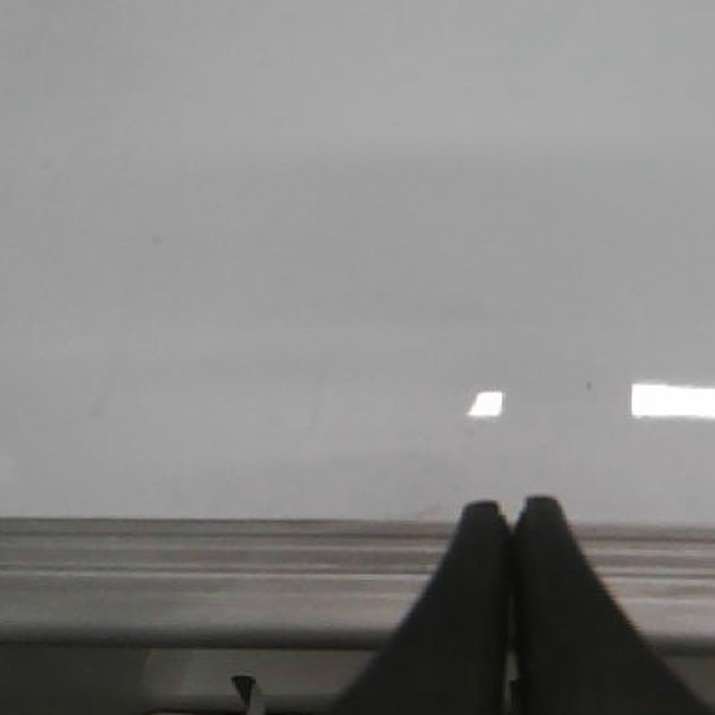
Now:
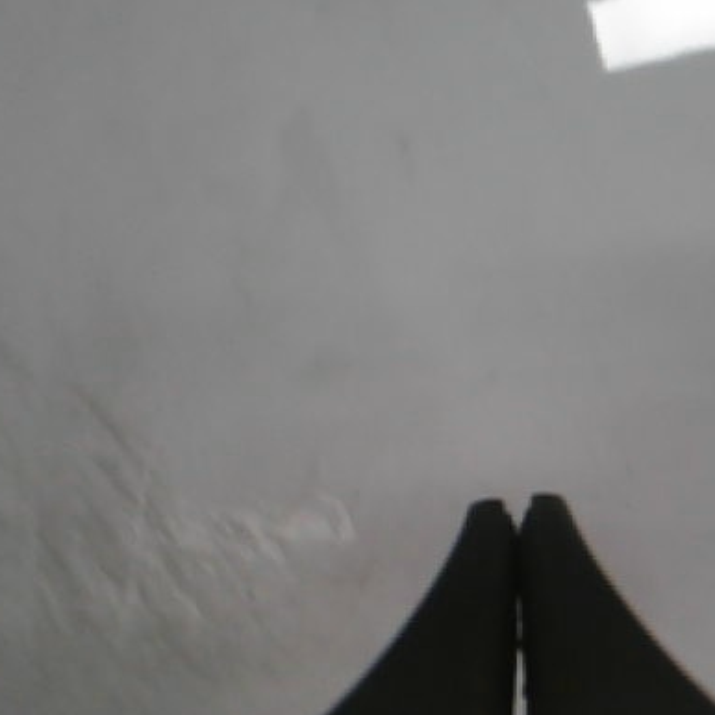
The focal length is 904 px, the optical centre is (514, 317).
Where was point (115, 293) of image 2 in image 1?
out of view
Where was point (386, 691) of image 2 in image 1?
on the gripper
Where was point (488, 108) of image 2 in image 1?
out of view
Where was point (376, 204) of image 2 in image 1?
out of view
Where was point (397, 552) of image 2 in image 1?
out of view
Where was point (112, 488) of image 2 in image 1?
out of view
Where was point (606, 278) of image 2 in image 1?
out of view
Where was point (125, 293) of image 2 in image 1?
out of view
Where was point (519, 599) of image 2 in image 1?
on the gripper
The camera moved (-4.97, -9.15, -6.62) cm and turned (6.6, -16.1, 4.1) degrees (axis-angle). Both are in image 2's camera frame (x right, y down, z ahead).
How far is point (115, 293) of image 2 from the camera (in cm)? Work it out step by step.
In image 1: out of view, so can't triangulate
Depth ≈ 30.9 cm
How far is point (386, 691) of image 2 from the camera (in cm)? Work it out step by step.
In image 1: it moves with the camera, so can't triangulate
Depth ≈ 7.3 cm
